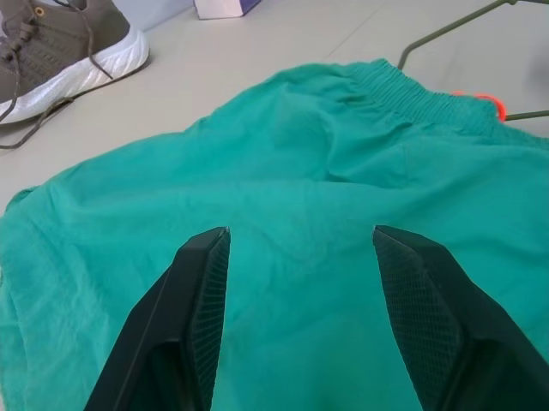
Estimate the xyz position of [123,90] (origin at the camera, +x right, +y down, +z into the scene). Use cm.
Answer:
(-19.6, -15.3, 43.6)

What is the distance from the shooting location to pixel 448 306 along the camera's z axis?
0.062m

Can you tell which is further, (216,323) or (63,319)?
(63,319)

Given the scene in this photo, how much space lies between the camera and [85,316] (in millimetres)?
186

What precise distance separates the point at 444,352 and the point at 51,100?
493 mm

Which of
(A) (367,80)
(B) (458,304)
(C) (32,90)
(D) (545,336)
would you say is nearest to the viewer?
(B) (458,304)

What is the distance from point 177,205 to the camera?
0.216 m

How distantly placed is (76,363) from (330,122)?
0.209 m

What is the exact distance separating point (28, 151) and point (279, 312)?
0.359 metres

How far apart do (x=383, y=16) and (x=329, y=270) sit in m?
0.423

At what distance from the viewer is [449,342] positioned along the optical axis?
2.43 inches

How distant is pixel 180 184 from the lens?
24.9 centimetres

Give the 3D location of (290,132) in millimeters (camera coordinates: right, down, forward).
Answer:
(12, -57, 256)

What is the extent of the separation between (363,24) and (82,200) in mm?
405

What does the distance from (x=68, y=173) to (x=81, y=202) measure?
37mm

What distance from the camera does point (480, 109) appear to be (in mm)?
212

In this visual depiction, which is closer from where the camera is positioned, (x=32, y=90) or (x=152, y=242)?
(x=152, y=242)

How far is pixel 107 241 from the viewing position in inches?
8.54

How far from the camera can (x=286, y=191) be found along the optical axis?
0.640 feet

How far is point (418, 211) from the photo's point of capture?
168mm

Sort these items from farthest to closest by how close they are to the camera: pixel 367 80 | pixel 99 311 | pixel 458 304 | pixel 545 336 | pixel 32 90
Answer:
1. pixel 32 90
2. pixel 367 80
3. pixel 99 311
4. pixel 545 336
5. pixel 458 304

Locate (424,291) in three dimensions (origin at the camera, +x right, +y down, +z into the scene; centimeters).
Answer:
(3.1, 1.8, 7.0)
